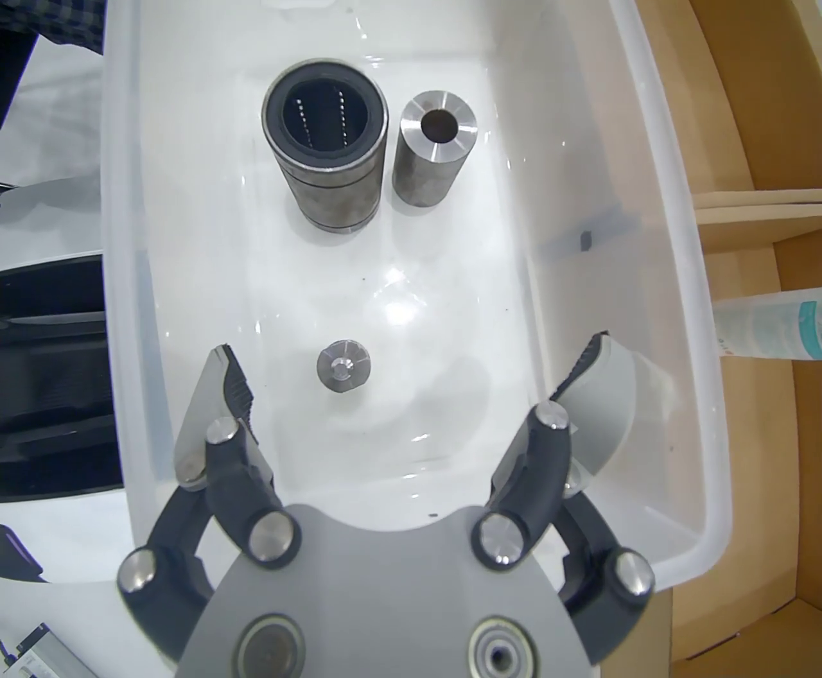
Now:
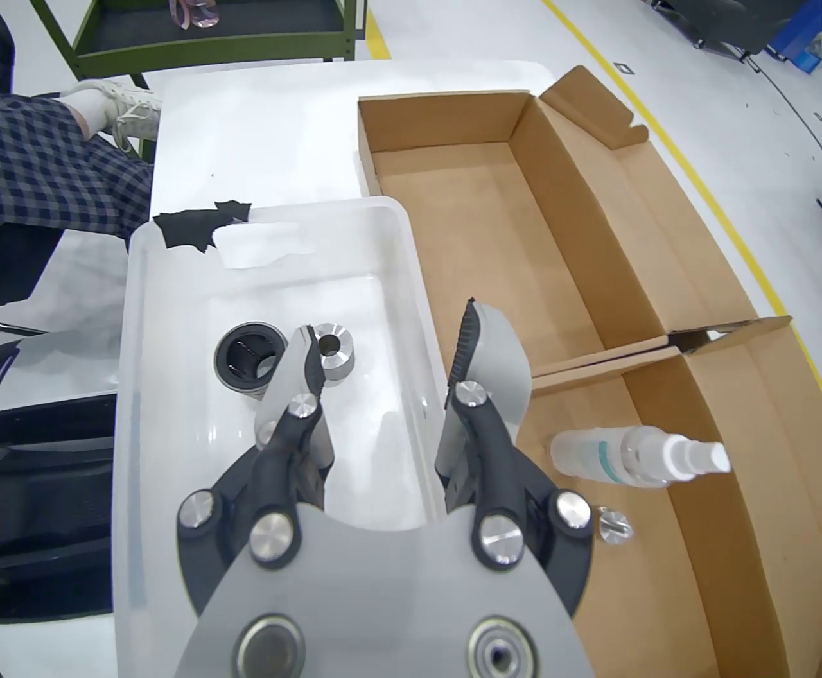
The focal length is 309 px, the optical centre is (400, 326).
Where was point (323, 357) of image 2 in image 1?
[434, 145]
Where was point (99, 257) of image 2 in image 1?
[82, 111]
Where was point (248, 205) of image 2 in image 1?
out of view
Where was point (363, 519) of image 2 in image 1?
[459, 388]
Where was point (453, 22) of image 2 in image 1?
out of view
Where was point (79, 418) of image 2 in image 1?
[80, 284]
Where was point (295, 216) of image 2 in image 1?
out of view
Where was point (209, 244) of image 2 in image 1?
out of view
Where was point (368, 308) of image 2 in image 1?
hidden
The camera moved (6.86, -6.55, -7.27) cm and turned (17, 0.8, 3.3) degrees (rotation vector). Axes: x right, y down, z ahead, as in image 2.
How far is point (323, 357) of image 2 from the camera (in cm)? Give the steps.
In image 1: (434, 145)
Lens distortion: small
Without the rotation = (434, 145) rotated by (-17, -0.8, -3.3) degrees = (419, 251)
Disparity in y = 251 - 357 = -106 px
Pixels from centre = 251 - 326 = -75 px
Depth = (focal length · move down - pixels from centre · move ahead) / disparity = (309 · (-6.55) - (-75) · (-7.27)) / (-106) = (-2023.95 - 545.25) / (-106) = -2569.2 / (-106) = 24.2 cm
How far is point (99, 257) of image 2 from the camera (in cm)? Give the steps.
In image 1: (82, 111)
Lens distortion: too large to triangulate
Estimated depth ≈ 89.5 cm
